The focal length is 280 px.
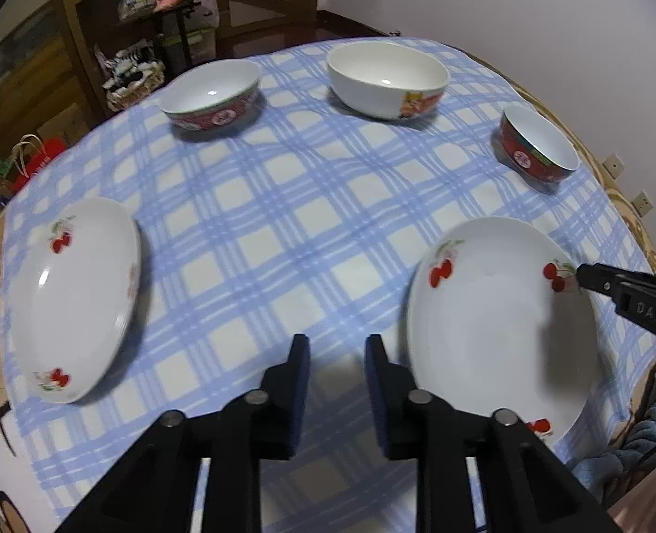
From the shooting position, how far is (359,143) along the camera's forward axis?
0.840 feet

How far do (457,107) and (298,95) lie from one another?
202 millimetres

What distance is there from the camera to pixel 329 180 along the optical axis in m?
0.234

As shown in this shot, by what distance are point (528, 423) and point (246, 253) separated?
0.256 metres

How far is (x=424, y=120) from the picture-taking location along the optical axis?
0.286 metres

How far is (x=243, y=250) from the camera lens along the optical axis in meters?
0.208

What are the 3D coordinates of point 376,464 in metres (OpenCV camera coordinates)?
(0.030, 0.129, 0.151)

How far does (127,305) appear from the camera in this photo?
17.1 cm

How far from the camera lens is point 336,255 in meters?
0.210

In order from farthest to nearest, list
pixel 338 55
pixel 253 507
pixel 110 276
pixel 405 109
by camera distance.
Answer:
pixel 338 55
pixel 405 109
pixel 110 276
pixel 253 507

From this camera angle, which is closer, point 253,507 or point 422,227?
point 253,507

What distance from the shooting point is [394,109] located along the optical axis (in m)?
0.241

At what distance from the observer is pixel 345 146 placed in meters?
0.257

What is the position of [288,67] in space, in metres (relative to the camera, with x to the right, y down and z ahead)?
(-0.058, -0.280, 0.327)

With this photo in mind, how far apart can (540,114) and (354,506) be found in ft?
2.075

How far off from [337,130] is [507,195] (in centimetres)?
17.9

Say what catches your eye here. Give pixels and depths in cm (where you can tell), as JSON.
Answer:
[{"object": "white cherry plate", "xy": [494, 320], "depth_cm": 19.2}, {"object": "white cartoon bowl", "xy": [388, 85]}]

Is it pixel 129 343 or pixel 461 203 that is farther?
pixel 461 203
